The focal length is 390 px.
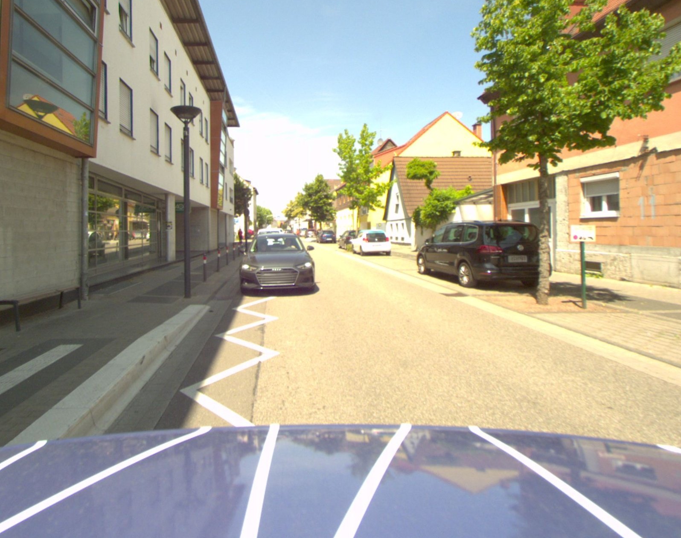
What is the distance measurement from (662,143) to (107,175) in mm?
13570

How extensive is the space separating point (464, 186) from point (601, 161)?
674 inches

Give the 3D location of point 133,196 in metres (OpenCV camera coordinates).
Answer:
(-8.70, -3.00, 14.81)

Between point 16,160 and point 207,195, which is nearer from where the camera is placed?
point 16,160

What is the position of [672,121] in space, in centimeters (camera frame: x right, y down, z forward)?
(749, -348, 1016)

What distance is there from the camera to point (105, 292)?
358 inches

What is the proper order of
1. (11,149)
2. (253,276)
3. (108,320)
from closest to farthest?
(11,149) < (108,320) < (253,276)

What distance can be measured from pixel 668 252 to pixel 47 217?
13665 mm

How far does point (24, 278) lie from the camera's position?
5.74 metres

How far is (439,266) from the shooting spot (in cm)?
1191

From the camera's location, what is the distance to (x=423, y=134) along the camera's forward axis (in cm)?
3660

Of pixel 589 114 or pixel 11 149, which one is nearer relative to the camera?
pixel 11 149

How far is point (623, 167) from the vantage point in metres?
11.5

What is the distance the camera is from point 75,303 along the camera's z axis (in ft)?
21.4

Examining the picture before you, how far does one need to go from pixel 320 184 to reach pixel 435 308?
37.2 m

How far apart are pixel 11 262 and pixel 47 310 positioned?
1.32 meters

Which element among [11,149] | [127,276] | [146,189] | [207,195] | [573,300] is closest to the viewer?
[11,149]

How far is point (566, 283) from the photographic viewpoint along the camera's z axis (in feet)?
38.9

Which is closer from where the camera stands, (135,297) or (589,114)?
(589,114)

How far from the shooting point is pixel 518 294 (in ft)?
33.4

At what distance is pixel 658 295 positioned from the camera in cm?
1003

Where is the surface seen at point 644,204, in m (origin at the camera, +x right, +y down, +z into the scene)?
(7.39, -1.70, 11.08)

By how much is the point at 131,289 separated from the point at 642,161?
44.1ft
